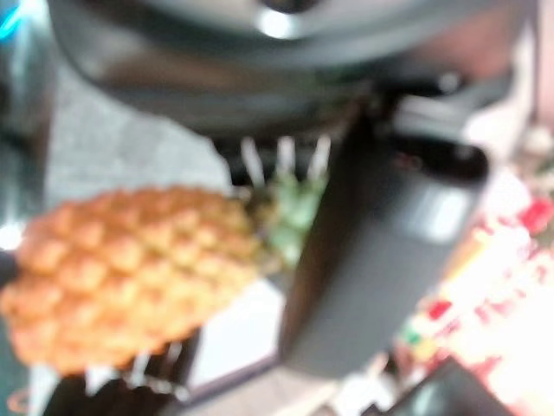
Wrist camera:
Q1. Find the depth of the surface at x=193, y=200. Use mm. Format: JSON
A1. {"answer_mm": 109}

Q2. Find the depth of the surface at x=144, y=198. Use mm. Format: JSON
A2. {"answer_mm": 107}

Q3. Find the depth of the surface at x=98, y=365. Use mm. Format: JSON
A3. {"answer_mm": 104}

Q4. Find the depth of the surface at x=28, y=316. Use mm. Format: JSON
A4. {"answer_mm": 89}

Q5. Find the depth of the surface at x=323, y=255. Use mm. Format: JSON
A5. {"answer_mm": 60}

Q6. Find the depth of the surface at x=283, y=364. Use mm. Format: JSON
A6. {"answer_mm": 91}

